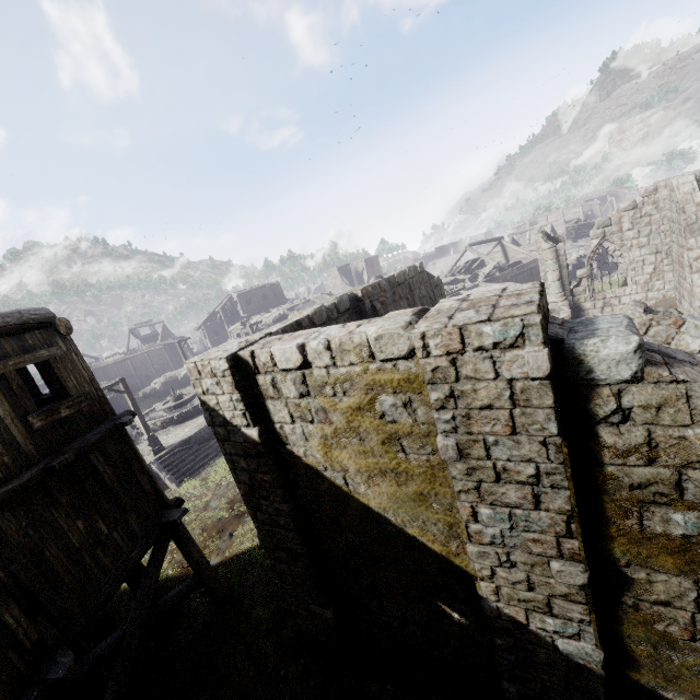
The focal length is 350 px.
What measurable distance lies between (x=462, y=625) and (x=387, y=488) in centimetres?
270

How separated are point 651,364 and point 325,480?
488cm

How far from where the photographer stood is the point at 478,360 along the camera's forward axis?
3689mm

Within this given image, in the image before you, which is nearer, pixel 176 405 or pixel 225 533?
pixel 225 533

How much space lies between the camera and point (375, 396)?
4.89 metres

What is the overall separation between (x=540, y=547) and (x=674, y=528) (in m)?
1.33

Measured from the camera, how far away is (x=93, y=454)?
7.78 meters

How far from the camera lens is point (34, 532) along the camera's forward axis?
249 inches

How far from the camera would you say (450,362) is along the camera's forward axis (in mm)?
3850

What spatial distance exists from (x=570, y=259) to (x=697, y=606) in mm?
41302

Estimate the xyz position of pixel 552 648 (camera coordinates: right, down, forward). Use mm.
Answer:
(2686, 3945, 4633)

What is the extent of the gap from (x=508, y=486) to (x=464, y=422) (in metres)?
0.91

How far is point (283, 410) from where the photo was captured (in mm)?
6008

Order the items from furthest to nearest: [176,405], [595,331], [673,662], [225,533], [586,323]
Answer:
[176,405]
[225,533]
[673,662]
[586,323]
[595,331]

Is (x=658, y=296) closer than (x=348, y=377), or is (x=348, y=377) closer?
(x=348, y=377)

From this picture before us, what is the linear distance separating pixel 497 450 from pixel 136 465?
8702 millimetres

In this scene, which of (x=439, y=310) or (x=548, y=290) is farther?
(x=548, y=290)

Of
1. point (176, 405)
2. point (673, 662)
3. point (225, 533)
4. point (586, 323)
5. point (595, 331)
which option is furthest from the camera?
point (176, 405)

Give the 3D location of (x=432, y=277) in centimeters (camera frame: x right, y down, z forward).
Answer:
(373, -328, 1580)

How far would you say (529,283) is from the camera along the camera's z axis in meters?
4.27

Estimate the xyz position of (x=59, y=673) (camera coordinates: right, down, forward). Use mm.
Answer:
(-4651, 5176, 5605)

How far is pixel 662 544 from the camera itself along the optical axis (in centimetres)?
376

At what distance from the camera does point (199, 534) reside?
14562 mm
